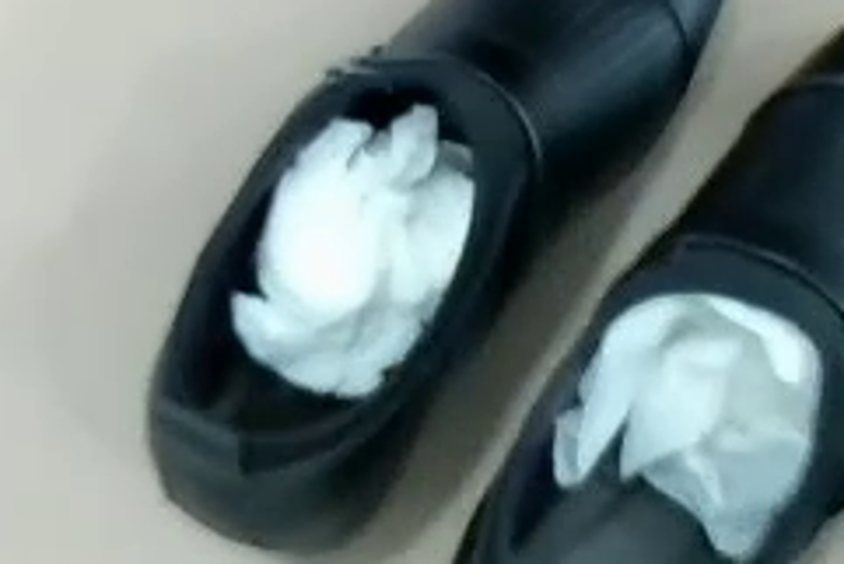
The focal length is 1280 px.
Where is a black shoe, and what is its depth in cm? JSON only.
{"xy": [555, 54], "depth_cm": 34.9}
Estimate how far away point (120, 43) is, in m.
0.421
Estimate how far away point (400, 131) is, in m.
0.339
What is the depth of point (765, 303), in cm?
30.1
